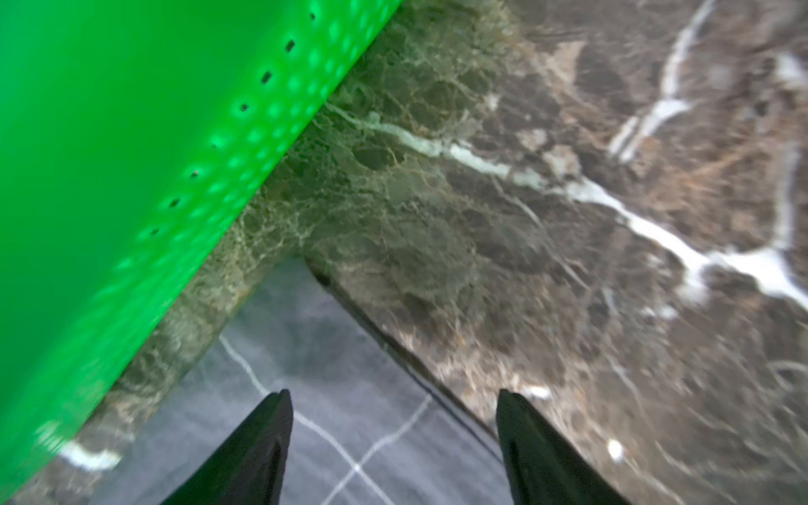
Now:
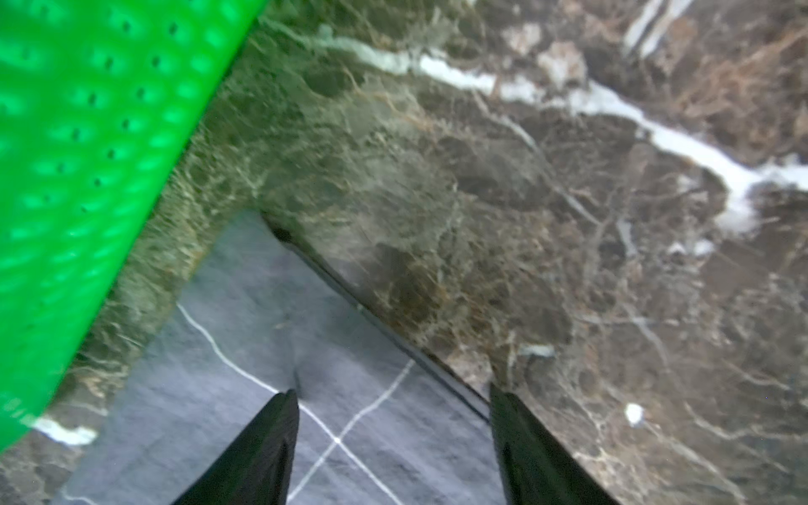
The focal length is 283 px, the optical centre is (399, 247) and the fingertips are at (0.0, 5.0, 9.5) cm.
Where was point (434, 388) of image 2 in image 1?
[448, 422]
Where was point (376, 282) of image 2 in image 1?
[402, 326]
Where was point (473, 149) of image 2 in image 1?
[489, 221]
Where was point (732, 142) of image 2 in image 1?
[688, 232]
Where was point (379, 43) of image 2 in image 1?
[418, 131]
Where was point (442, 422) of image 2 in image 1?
[453, 452]
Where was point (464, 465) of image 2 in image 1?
[471, 490]
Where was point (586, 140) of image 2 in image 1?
[579, 222]
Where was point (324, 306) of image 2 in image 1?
[355, 345]
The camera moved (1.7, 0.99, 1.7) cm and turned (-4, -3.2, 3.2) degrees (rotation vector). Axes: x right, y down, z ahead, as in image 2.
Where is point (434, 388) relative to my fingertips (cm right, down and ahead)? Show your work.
In image 1: (448, 422)
Lens distortion: small
Without the rotation = (448, 422) rotated by (4, 3.2, -3.2) degrees = (471, 394)
Shift in x = 471 − 434 = 37 px
Pixels from centre = 471 − 399 = 72 px
Depth = (focal length × move right − pixels from centre × move ahead) ÷ shift = (283 × 1.7 − 72 × 1.7) ÷ 37 = (481.1 − 122.4) ÷ 37 = 358.7 ÷ 37 = 9.7 cm
Right of the camera ≈ 1.2 cm
Down from the camera ≈ 4.6 cm
Offset = (right, down, depth) − fingertips = (1.2, 4.6, 9.7) − (0.0, 5.0, 9.5) = (1.2, -0.4, 0.2) cm
Between the fingers? yes
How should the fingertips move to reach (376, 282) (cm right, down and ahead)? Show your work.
In image 1: (402, 326)
Lens distortion: small
Without the rotation = (402, 326) rotated by (4, 3.2, -3.2) degrees = (421, 305)
Shift in x = 421 − 376 = 45 px
Pixels from centre = 421 − 399 = 22 px
Depth = (focal length × move right − pixels from centre × move ahead) ÷ shift = (283 × 1.7 − 22 × 1.7) ÷ 45 = (481.1 − 37.4) ÷ 45 = 443.7 ÷ 45 = 9.9 cm
Right of the camera = (x − centre x) × depth ÷ focal length = (376 − 399) × 9.9 ÷ 283 = -0.8 cm
Down from the camera = (y − centre y) × depth ÷ focal length = (282 − 247) × 9.9 ÷ 283 = 1.2 cm
Offset = (right, down, depth) − fingertips = (-0.8, 1.2, 9.9) − (0.0, 5.0, 9.5) = (-0.8, -3.8, 0.4) cm
Between the fingers? no
